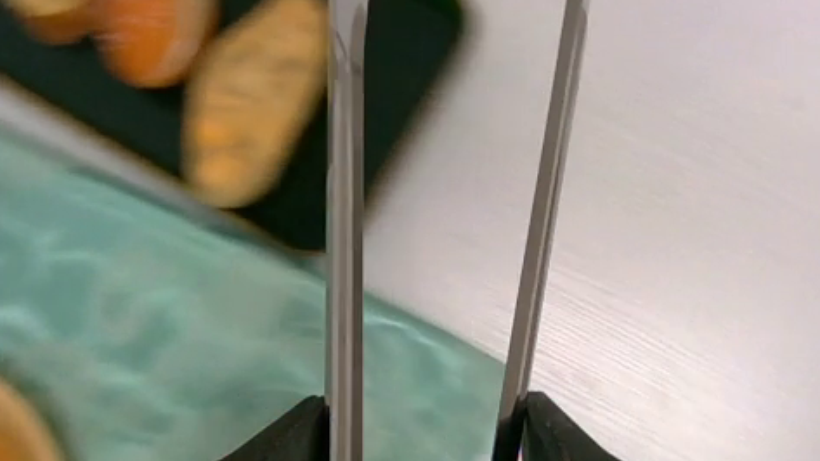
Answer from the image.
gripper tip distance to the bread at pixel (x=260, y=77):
11 inches
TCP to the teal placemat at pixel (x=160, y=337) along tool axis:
6 inches
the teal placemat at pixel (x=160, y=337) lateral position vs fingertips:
Left by 6 inches
